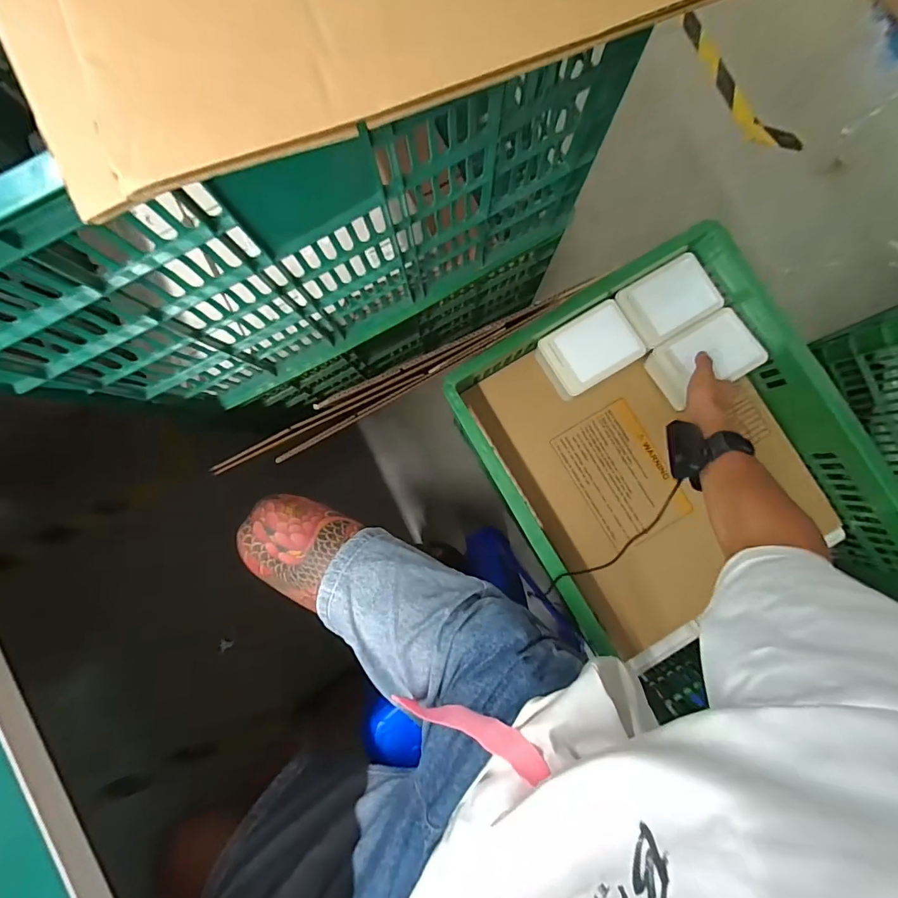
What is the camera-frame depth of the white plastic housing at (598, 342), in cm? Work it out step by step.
Edges: (548, 375), (631, 324)
Real size across the line of sight: about 15.3 cm
Size in the image = sqrt((631 - 548)^2 + (375 - 324)^2) = 97 px
Focal length: about 430 px
Depth = focal length * real size / size in the image = 430 * 15.3 / 97 = 67.8 cm
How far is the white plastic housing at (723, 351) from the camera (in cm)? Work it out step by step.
Edges: (657, 387), (751, 332)
Real size across the line of sight: about 16.1 cm
Size in the image = sqrt((751 - 657)^2 + (387 - 332)^2) = 109 px
Depth = focal length * real size / size in the image = 430 * 16.1 / 109 = 63.5 cm
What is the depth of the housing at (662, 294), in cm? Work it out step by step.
Edges: (630, 323), (709, 276)
Real size across the line of sight: about 14.5 cm
Size in the image = sqrt((709 - 630)^2 + (323 - 276)^2) = 92 px
Depth = focal length * real size / size in the image = 430 * 14.5 / 92 = 67.8 cm
